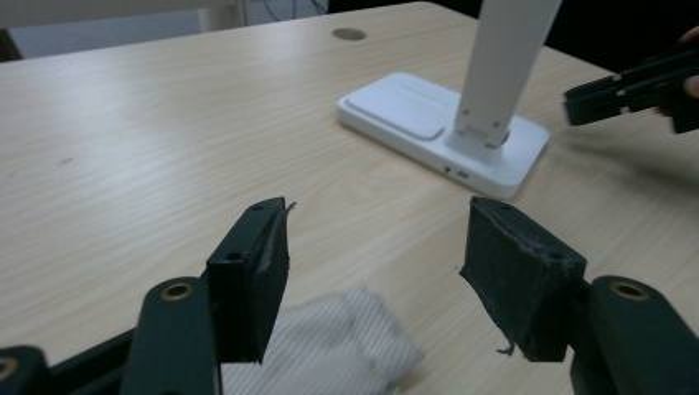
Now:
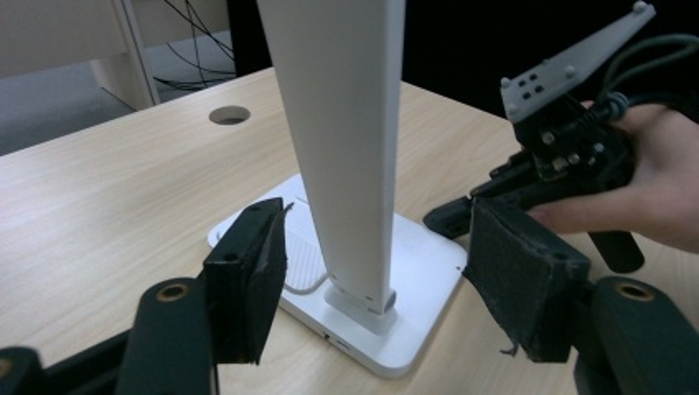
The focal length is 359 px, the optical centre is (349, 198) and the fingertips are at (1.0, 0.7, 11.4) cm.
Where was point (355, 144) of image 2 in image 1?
out of view
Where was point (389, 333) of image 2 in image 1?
[500, 164]
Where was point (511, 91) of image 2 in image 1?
out of view
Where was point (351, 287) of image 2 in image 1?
[476, 122]
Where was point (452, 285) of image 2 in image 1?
[543, 144]
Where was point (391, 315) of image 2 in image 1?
[500, 152]
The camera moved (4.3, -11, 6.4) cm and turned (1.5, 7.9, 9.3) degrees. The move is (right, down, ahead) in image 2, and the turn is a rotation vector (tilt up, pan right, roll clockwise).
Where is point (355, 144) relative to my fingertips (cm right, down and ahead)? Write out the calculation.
Same point in image 1: out of view, so can't triangulate
Depth by eye ≈ 11.9 cm
Right of the camera = (x − centre x) × depth / focal length = (355 − 349) × 11.9 / 359 = 0.2 cm
Down from the camera = (y − centre y) × depth / focal length = (144 − 198) × 11.9 / 359 = -1.8 cm
Offset = (right, down, depth) − fingertips = (0.2, -1.8, 11.9) − (1.0, 0.7, 11.4) = (-0.8, -2.5, 0.5) cm
Between the fingers? no
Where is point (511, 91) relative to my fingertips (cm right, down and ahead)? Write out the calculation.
Same point in image 1: out of view, so can't triangulate
Depth by eye ≈ 22.3 cm
Right of the camera = (x − centre x) × depth / focal length = (511 − 349) × 22.3 / 359 = 10.1 cm
Down from the camera = (y − centre y) × depth / focal length = (91 − 198) × 22.3 / 359 = -6.6 cm
Offset = (right, down, depth) − fingertips = (10.1, -6.6, 22.3) − (1.0, 0.7, 11.4) = (9.1, -7.3, 10.9) cm
Between the fingers? no
